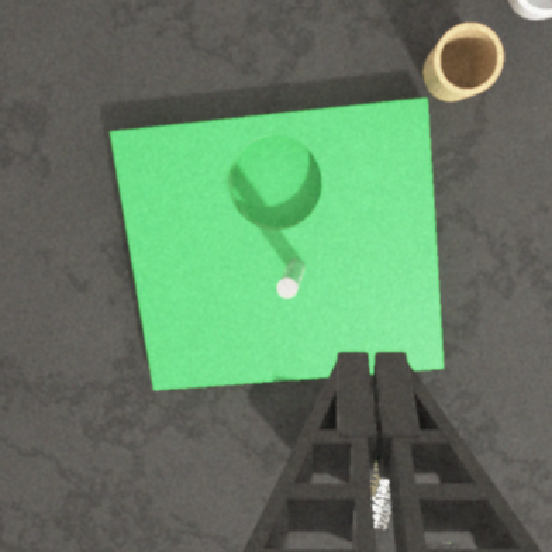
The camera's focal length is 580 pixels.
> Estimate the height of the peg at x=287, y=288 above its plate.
approximately 5 cm
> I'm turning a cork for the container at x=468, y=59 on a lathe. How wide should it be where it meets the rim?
approximately 3 cm
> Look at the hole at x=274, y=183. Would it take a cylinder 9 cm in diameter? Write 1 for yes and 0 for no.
0
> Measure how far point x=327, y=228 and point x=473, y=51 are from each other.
approximately 13 cm
